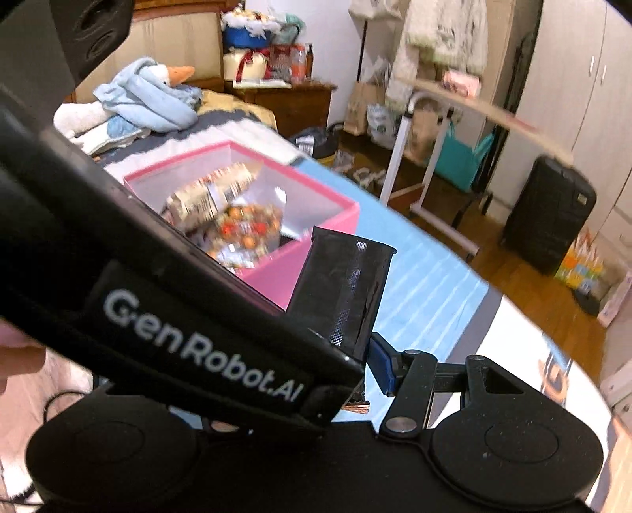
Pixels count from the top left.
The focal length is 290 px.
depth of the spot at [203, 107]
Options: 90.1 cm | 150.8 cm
90.1 cm
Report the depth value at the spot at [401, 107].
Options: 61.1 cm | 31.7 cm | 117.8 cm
117.8 cm
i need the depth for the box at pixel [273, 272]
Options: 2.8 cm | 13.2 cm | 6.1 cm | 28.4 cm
28.4 cm
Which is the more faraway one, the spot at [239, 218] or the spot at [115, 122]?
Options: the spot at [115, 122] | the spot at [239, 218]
the spot at [115, 122]
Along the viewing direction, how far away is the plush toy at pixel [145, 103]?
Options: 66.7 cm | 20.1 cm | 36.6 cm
66.7 cm
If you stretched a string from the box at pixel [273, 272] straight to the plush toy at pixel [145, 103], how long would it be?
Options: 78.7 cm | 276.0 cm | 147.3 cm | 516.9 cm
78.7 cm
